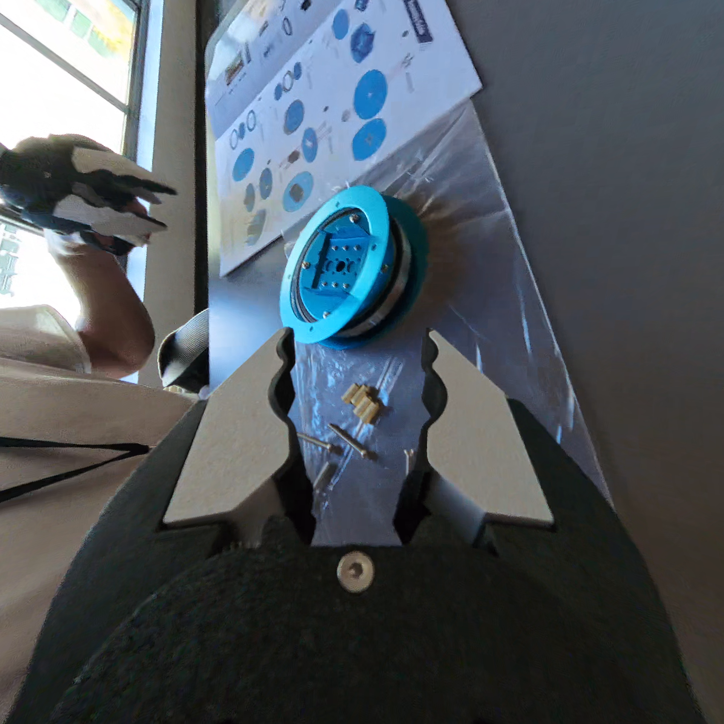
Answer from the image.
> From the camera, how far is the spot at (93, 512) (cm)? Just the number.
29.4
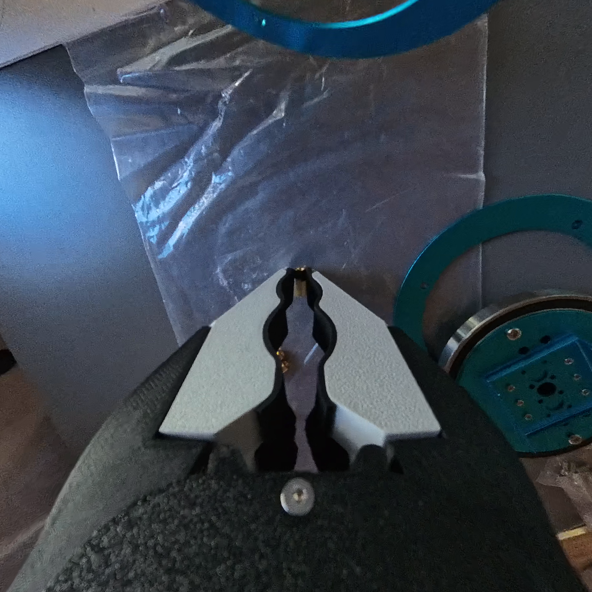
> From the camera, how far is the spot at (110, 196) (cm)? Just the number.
15.6
